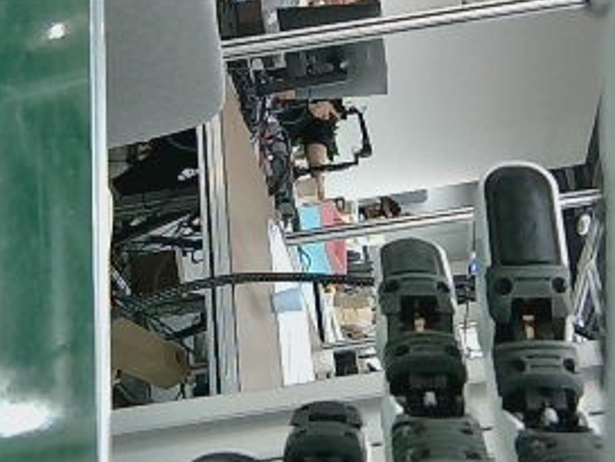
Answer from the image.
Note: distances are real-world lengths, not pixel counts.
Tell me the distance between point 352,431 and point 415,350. roughly 0.029 metres
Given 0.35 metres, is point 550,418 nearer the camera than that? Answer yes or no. yes
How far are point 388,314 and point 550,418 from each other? Close to 0.043 metres.
